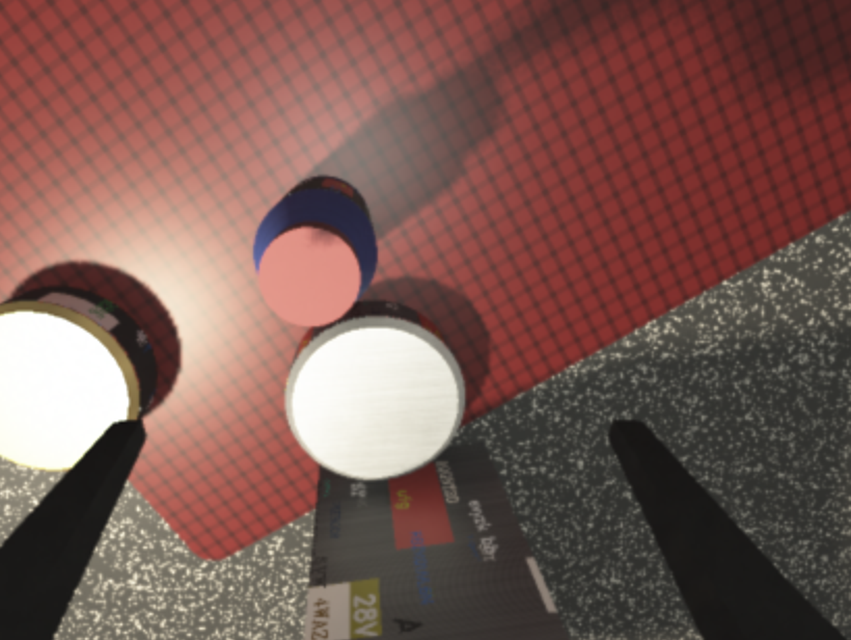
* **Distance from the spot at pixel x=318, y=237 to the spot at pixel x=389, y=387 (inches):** 4
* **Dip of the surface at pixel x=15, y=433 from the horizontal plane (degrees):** 0
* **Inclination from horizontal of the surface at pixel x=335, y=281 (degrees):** 0
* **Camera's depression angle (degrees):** 70
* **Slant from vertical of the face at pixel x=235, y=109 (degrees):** 90
